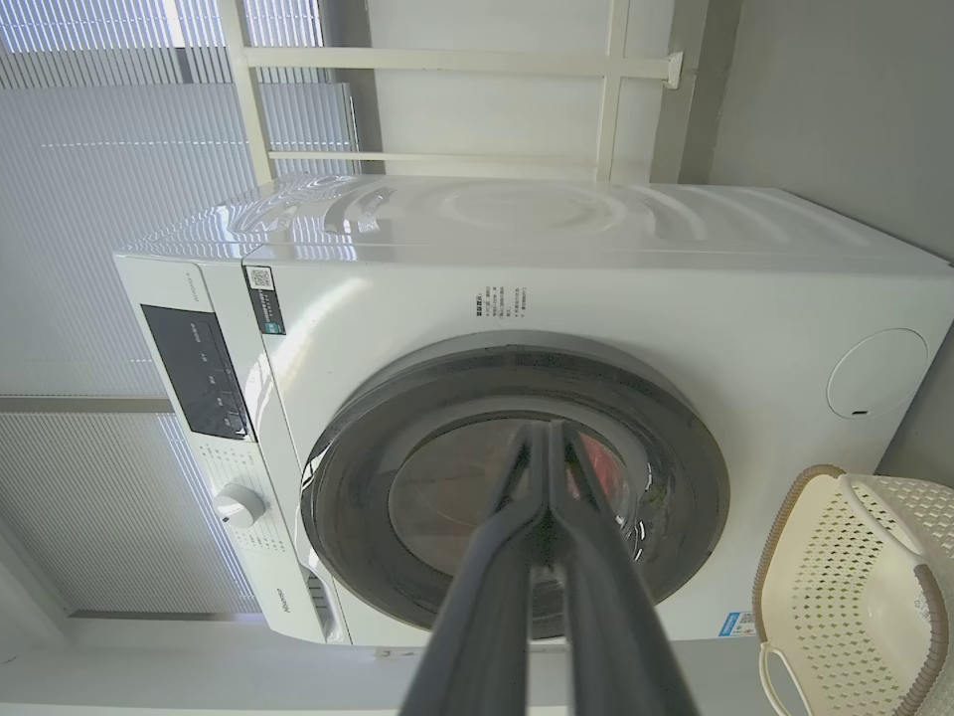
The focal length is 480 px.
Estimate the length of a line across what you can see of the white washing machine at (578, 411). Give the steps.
Real size ≈ 74.7 cm
Opposite edges: (178, 411), (904, 411)
Size in pixels = 904 − 178 = 726 px
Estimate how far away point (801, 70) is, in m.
0.684
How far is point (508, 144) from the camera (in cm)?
102.3
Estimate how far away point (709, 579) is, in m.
0.617
